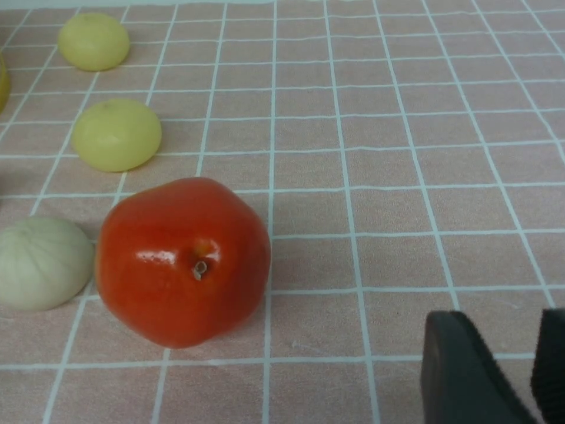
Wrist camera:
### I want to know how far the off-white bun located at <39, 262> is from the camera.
26.6 centimeters.

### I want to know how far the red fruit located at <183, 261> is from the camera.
21.3 centimeters.

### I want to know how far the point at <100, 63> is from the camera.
45.1 centimeters.

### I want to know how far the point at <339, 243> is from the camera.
31.4 centimeters.

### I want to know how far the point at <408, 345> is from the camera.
26.4 centimeters.

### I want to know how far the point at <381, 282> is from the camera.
29.2 centimeters.

